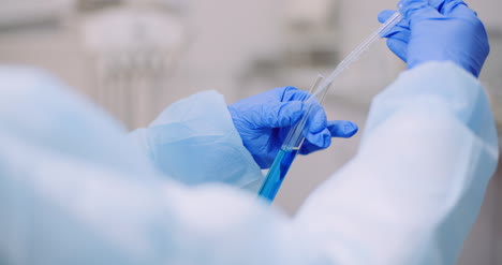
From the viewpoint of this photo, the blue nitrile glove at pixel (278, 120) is 896 millimetres away.
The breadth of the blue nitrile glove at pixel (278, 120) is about 97 millimetres.
